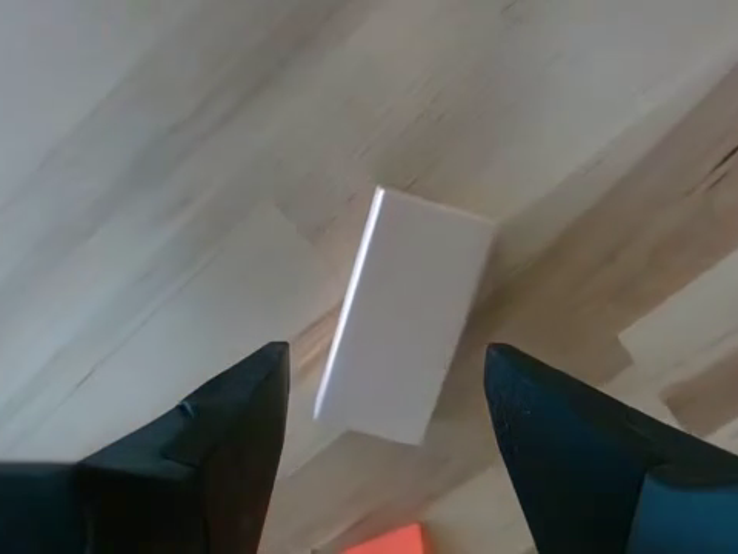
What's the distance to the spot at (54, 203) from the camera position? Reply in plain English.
Somewhere near 123 millimetres.
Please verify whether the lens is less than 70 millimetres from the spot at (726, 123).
No.
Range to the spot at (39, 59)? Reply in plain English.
The spot at (39, 59) sits about 115 millimetres away.
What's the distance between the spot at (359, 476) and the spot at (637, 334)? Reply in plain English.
Around 87 millimetres.
